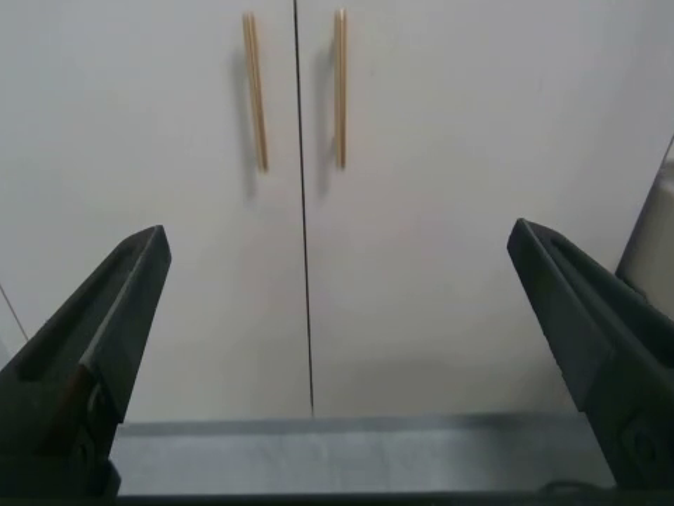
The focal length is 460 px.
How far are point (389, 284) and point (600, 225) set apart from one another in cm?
27.1

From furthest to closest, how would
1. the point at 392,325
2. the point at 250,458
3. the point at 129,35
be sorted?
the point at 250,458 > the point at 392,325 > the point at 129,35

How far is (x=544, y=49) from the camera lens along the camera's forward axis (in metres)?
0.461

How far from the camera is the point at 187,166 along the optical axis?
49.1cm

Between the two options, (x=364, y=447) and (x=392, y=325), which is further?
(x=364, y=447)

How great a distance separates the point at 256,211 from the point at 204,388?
0.335m

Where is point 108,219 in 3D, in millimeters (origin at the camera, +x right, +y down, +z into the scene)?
(-267, -38, 516)

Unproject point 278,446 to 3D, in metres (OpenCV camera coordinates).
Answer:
(-0.110, 0.363, 0.844)

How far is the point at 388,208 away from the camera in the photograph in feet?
1.799

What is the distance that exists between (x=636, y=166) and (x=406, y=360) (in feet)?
1.282

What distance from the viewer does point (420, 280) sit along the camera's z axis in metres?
0.616

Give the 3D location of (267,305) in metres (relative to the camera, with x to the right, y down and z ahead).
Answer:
(-0.095, 0.072, 0.617)

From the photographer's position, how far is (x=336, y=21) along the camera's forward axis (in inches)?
16.38

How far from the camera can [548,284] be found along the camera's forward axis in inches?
4.46

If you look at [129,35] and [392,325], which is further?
[392,325]

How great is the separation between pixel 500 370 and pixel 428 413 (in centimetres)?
14.5

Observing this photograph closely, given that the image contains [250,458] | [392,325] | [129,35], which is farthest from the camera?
[250,458]

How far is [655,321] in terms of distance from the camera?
0.091 metres

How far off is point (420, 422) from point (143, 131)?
71.2 centimetres

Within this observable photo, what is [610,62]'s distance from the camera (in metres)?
0.475

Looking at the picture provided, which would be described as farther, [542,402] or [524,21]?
[542,402]

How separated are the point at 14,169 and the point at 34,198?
1.47 inches

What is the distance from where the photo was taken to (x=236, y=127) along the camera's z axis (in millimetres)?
473
